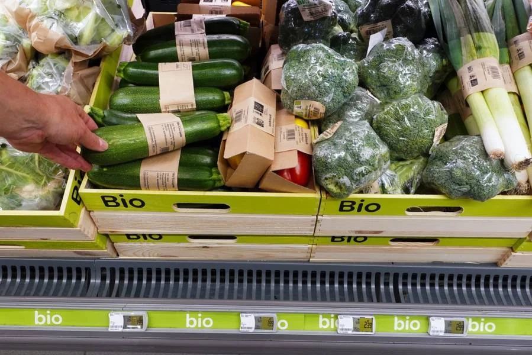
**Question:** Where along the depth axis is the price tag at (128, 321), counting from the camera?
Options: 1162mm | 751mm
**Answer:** 751mm

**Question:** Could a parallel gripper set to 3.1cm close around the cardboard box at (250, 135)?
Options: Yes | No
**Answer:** No

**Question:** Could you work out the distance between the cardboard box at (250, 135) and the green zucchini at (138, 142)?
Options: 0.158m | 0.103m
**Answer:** 0.158m

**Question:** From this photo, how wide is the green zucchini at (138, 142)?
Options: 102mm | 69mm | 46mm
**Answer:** 46mm

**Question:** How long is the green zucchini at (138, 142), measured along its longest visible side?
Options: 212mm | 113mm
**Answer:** 212mm

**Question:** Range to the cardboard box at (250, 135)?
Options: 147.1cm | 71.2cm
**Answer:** 71.2cm

